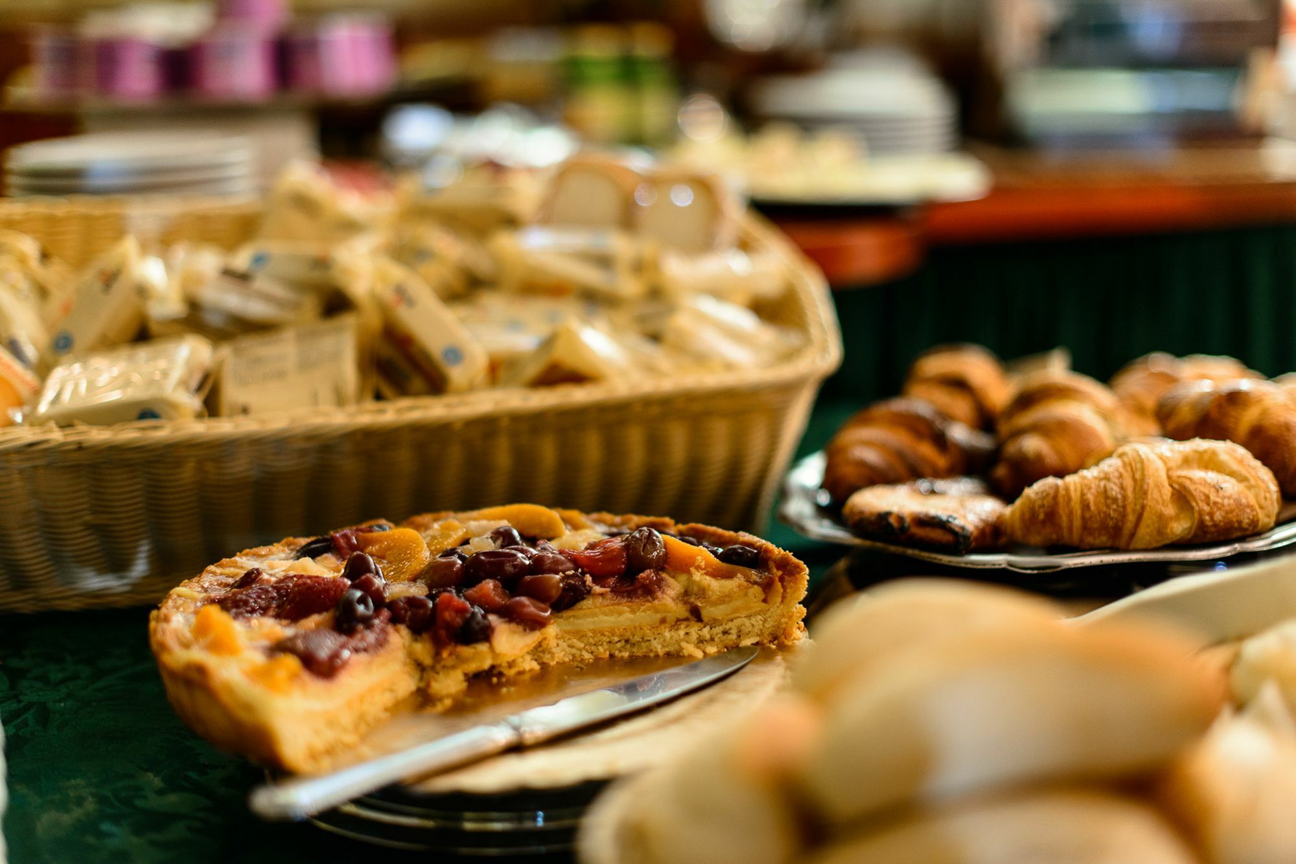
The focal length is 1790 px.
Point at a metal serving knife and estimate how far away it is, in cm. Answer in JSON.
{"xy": [494, 737], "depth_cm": 61.8}
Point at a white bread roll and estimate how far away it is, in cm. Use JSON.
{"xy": [1009, 716], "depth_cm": 49.6}
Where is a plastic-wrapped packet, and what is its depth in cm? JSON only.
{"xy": [128, 383], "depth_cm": 80.8}
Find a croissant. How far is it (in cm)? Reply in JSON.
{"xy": [1151, 499], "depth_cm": 74.0}
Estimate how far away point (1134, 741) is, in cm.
50.5
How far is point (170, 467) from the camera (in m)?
0.78
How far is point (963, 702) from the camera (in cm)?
49.3
